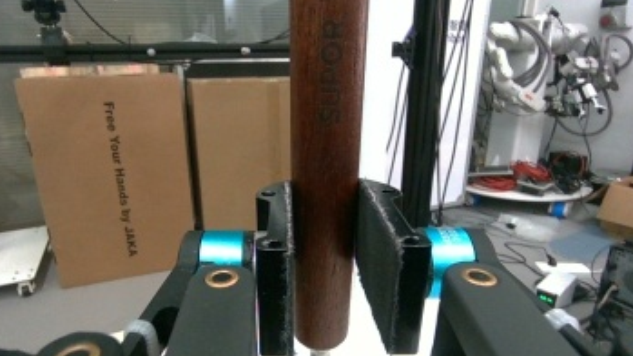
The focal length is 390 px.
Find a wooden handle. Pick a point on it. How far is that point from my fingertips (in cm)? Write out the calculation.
Where the fingertips would meet: pixel (316, 230), depth ≈ 11.2 cm
Wooden handle: pixel (329, 6), depth ≈ 8.8 cm
Forward = object depth − fingertip depth = 8.8 − 11.2 = -2.4 cm
Right of the fingertips ≈ 0.1 cm
Down from the fingertips ≈ -5.2 cm
Distance = √(forward² + right² + down²) = √((-2.4)² + 0.1² + (-5.2)²) = 5.7 cm
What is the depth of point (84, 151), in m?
1.701
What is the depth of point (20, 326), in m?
1.593
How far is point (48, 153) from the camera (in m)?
1.654
